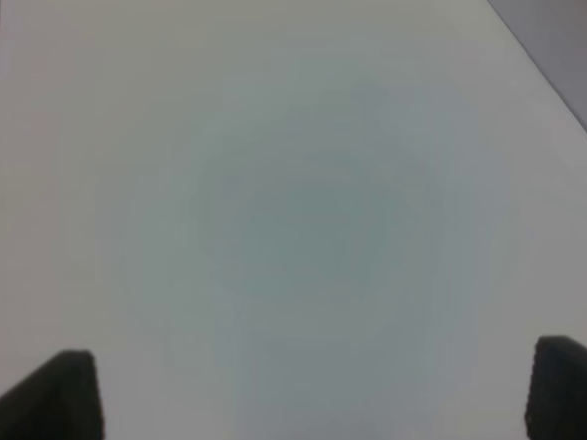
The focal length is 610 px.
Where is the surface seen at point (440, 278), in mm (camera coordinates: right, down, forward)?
(101, 41, 421)

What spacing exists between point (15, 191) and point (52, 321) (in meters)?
0.129

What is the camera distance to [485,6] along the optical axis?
631 mm

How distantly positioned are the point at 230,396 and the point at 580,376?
0.292 meters

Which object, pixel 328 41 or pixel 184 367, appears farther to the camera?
pixel 328 41

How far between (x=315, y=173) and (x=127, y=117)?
175 mm

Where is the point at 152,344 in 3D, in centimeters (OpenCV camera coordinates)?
(-9.0, 8.0, 39.0)

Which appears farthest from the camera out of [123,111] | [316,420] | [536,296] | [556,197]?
[123,111]

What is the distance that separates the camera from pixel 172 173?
48.5 centimetres

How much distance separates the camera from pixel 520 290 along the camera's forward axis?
0.414 meters

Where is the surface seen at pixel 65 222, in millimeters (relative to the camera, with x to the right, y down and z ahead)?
(-169, 2, 453)

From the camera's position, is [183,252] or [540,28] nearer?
[183,252]

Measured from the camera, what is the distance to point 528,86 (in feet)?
1.805

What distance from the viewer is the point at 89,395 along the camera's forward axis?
0.372 feet

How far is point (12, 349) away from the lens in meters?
0.388

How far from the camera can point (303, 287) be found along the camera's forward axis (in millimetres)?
416

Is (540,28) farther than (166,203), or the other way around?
(540,28)

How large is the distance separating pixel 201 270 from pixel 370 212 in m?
0.134

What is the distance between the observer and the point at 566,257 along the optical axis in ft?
1.415

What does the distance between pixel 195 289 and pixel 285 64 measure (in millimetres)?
256

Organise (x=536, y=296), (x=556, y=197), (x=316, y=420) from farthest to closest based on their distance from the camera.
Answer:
(x=556, y=197), (x=536, y=296), (x=316, y=420)

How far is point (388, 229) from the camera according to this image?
448mm

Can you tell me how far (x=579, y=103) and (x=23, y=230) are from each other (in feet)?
1.506
